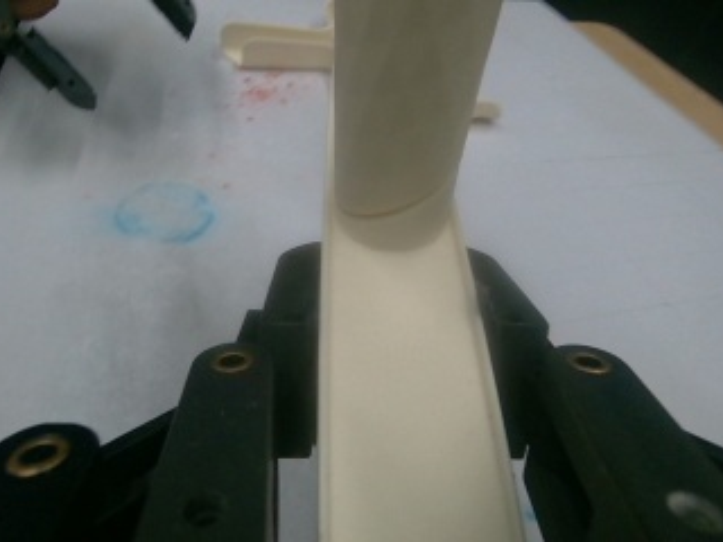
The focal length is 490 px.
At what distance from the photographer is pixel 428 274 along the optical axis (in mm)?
93

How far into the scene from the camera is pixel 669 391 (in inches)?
8.41

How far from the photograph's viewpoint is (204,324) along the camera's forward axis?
0.202 metres

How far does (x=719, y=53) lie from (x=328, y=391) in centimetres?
160.2

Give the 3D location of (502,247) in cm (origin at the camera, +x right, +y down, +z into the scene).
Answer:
(7.4, -1.2, 26.1)

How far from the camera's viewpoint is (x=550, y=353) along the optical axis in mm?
75

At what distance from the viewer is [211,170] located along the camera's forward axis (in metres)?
0.270

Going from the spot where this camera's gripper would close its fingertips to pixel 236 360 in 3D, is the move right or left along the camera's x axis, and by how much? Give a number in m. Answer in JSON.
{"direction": "left", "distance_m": 0.023}

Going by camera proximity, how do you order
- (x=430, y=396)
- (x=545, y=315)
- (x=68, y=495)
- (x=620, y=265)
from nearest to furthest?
(x=68, y=495), (x=430, y=396), (x=545, y=315), (x=620, y=265)

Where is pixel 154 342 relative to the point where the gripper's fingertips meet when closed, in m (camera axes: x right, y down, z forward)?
(-0.087, 0.022, 0.081)

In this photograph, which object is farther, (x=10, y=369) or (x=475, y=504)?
(x=10, y=369)

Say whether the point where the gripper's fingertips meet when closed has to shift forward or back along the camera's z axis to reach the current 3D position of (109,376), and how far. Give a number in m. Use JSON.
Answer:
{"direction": "forward", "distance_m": 0.069}

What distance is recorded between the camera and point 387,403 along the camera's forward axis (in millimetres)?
77

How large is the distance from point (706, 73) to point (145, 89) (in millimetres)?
1479

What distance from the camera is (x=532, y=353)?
0.080m

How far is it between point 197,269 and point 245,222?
3.8 cm

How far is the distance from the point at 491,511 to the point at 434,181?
0.183 feet

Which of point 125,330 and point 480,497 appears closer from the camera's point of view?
point 480,497

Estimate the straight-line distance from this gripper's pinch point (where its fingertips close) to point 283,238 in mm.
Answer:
138

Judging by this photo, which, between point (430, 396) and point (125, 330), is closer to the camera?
point (430, 396)

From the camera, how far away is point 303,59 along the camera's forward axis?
355 millimetres

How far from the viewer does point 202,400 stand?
0.063 metres

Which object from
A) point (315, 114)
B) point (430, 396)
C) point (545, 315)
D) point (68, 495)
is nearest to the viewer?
point (68, 495)

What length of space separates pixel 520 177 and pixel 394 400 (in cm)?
26.0

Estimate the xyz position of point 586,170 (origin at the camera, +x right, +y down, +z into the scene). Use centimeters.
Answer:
(14.5, -6.5, 32.2)

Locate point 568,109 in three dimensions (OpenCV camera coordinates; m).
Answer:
(0.156, -0.122, 0.376)

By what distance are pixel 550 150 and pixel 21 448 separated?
0.339m
